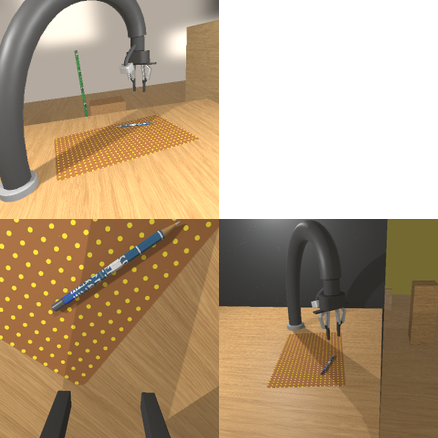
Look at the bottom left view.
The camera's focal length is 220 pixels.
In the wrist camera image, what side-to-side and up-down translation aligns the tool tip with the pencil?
I'd say 0.5 centimeters to the right and 4.6 centimeters up.
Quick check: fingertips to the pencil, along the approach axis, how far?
Roughly 11.9 centimeters ahead of the tips.
